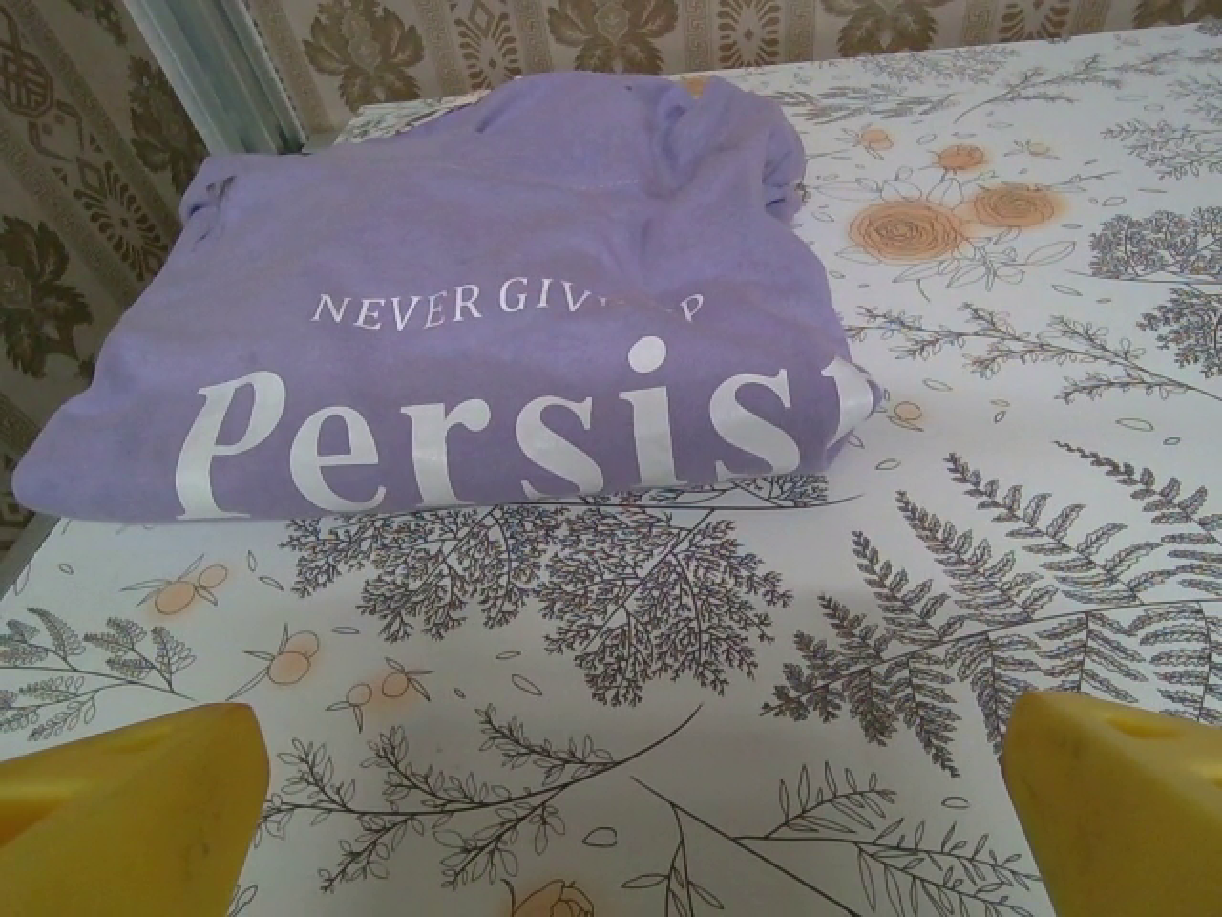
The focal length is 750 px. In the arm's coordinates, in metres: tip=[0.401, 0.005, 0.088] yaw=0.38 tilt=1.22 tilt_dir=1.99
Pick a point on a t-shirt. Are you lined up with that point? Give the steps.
T-shirt: at (497, 363)
Going straight down, the gripper lands at: (678, 884)
Offset right in the picture ≈ -0.038 m
Offset up in the picture ≈ 0.115 m
Picture right, in the arm's axes = (cos(yaw), sin(yaw)) = (cos(0.38), sin(0.38)) = (0.929, 0.371)
Picture up, in the arm's axes = (-sin(yaw), cos(yaw)) = (-0.371, 0.929)
Move = offset right × picture right + offset up × picture up = -0.038 × (0.929, 0.371) + 0.115 × (-0.371, 0.929) = (-0.078, 0.093) m
Goal = tip + move = (0.401, 0.005) + (-0.078, 0.093) = (0.323, 0.098) m
Distance to move = √((-0.078)² + 0.093²) = 0.121 m
Lined up (within 0.02 m)? 0.121 ≥ 0.02, so no
